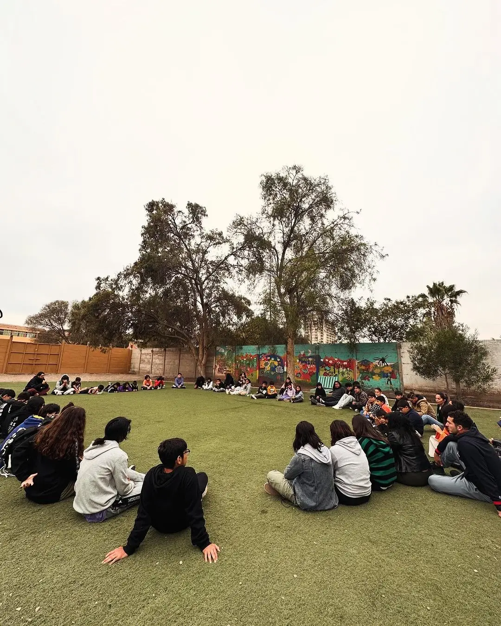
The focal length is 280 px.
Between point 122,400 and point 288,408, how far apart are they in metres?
6.56

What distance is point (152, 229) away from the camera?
18719mm

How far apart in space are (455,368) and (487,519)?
9.63 m

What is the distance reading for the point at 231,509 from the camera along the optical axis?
312 centimetres

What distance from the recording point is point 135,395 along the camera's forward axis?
12992 millimetres

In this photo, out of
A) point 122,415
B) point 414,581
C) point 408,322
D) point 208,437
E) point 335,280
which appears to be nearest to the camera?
point 414,581

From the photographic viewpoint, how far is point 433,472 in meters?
4.16

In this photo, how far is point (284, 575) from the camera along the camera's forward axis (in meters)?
2.15

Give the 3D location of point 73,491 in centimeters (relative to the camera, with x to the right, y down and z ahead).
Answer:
(-213, 214, 337)

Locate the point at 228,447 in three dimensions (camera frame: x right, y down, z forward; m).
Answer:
(-0.43, 2.57, 5.37)

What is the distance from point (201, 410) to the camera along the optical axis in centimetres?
953

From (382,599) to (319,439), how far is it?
1333mm

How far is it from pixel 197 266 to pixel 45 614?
18.0m

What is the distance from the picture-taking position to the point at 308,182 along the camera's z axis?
16.7m

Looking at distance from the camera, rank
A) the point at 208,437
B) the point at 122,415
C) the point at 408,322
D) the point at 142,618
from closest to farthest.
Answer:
the point at 142,618 → the point at 208,437 → the point at 122,415 → the point at 408,322

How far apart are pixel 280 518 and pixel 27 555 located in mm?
2284

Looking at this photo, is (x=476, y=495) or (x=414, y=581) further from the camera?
(x=476, y=495)

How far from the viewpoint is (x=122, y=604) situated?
186cm

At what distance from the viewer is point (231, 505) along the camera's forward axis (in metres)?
3.21

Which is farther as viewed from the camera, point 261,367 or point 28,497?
point 261,367

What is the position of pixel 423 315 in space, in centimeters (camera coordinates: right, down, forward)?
(1119, 13, 1809)

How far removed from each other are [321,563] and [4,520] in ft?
10.4
